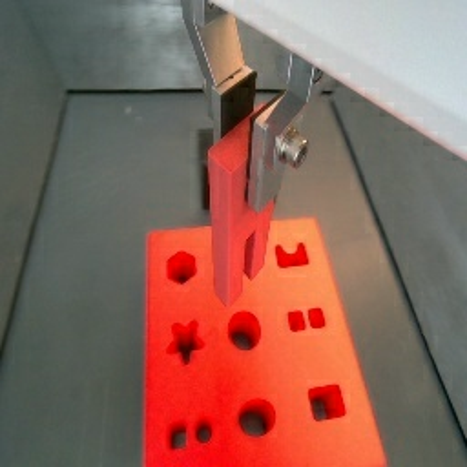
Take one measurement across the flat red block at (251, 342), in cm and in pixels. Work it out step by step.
Physical span ~ 23.0 cm
Edges: (146, 342), (352, 342)
Span in pixels = 352 - 146 = 206 px
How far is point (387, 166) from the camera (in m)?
0.482
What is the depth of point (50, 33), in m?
0.494
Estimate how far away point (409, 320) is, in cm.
39.7
